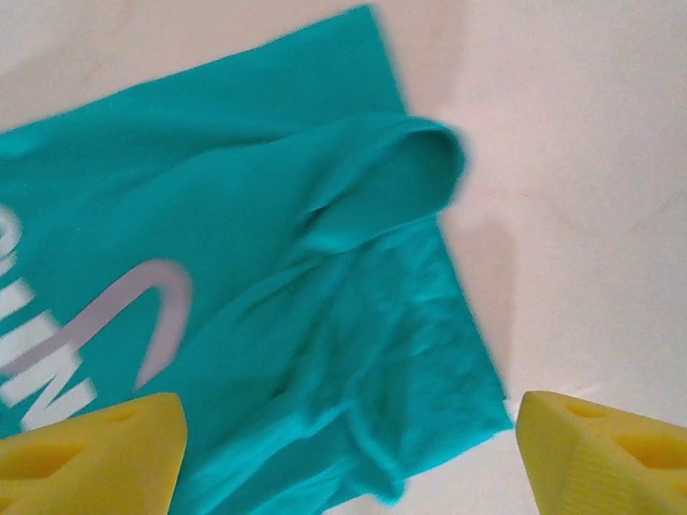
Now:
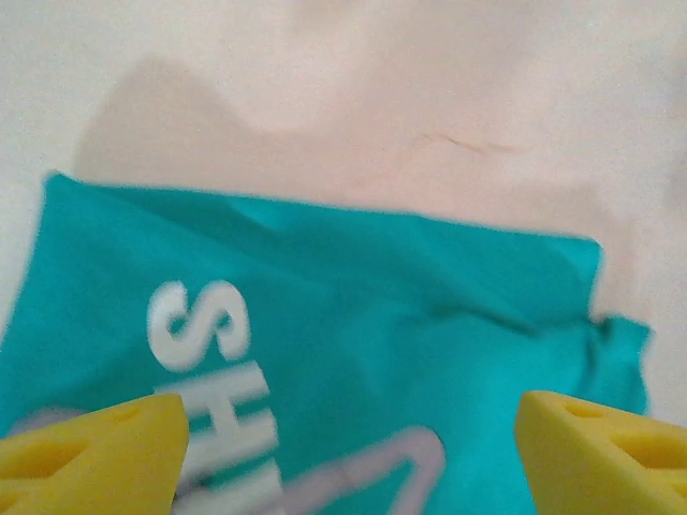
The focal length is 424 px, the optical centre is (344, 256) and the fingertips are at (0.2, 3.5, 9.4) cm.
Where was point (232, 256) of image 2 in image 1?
out of view
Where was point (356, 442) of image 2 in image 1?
[105, 281]
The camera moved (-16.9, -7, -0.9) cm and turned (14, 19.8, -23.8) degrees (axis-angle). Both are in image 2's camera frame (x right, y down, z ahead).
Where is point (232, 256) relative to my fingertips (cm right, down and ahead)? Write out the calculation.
Match in image 1: out of view, so can't triangulate
Estimated depth ~ 15.1 cm
Right of the camera = (x - centre x) * depth / focal length = (232 - 344) * 15.1 / 424 = -4.0 cm
Down from the camera = (y - centre y) * depth / focal length = (256 - 256) * 15.1 / 424 = 0.0 cm
Offset = (right, down, depth) - fingertips = (-4.0, 0.0, 15.1) - (0.2, 3.5, 9.4) = (-4.2, -3.5, 5.7) cm
Between the fingers? no
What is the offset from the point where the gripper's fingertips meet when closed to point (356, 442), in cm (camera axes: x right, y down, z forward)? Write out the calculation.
Match in image 1: (105, 281)
Lens distortion: small
Without the rotation = (105, 281) rotated by (-14, -19.8, 23.8) degrees = (-160, 238)
Shift in x = -160 - 356 = -516 px
Pixels from centre = -160 - 344 = -504 px
Depth = (focal length * move right - pixels from centre * move ahead) / shift = (424 * (-16.9) - (-504) * (-0.9)) / (-516) = (-7165.6 - 453.6) / (-516) = -7619.2 / (-516) = 14.8 cm
Right of the camera = (x - centre x) * depth / focal length = (356 - 344) * 14.8 / 424 = 0.4 cm
Down from the camera = (y - centre y) * depth / focal length = (442 - 256) * 14.8 / 424 = 6.5 cm
Offset = (right, down, depth) - fingertips = (0.4, 6.5, 14.8) - (0.2, 3.5, 9.4) = (0.2, 3.0, 5.4) cm
Between the fingers? no
